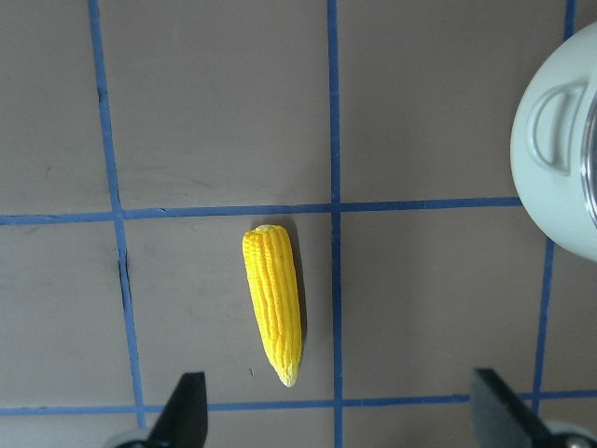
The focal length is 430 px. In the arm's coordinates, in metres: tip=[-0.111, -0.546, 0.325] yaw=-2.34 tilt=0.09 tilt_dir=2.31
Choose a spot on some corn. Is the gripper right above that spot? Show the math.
Corn: at (266, 245)
Where the gripper would land: (314, 222)
Gap right in the image ≈ -0.048 m
Gap up in the image ≈ -0.015 m
Image right, in the arm's axes = (cos(yaw), sin(yaw)) = (cos(-2.34), sin(-2.34)) = (-0.696, -0.718)
Image up, in the arm's axes = (-sin(yaw), cos(yaw)) = (0.718, -0.696)
Move = gap right × image right + gap up × image up = -0.048 × (-0.696, -0.718) + (-0.015) × (0.718, -0.696) = (0.023, 0.045) m
New position = tip + move = (-0.111, -0.546) + (0.023, 0.045) = (-0.088, -0.501) m
Distance to move = √(0.023² + 0.045²) = 0.051 m
Lined up (within 0.02 m)? 0.051 ≥ 0.02, so no
